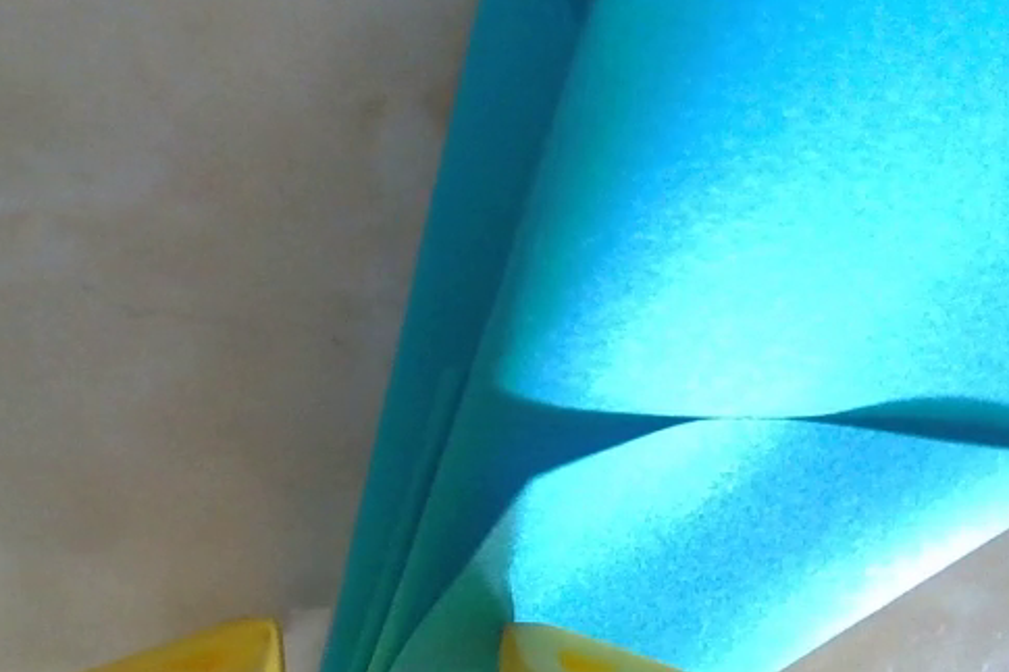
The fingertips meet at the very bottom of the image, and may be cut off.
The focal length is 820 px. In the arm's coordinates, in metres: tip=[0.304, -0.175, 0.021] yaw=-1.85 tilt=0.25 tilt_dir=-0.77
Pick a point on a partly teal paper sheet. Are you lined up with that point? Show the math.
Partly teal paper sheet: pixel (729, 365)
Where the gripper would land: (392, 661)
Gap right in the image ~ 0.036 m
Gap up in the image ~ 0.035 m
Image right, in the arm's axes = (cos(yaw), sin(yaw)) = (cos(-1.85), sin(-1.85)) = (-0.276, -0.961)
Image up, in the arm's axes = (-sin(yaw), cos(yaw)) = (0.961, -0.276)
Move = gap right * image right + gap up * image up = 0.036 * (-0.276, -0.961) + 0.035 * (0.961, -0.276) = (0.024, -0.044) m
Goal = tip + move = (0.304, -0.175) + (0.024, -0.044) = (0.328, -0.219) m
Distance to move = sqrt(0.024**2 + (-0.044)**2) = 0.050 m
Lined up (within 0.02 m)? 0.050 >= 0.02, so no
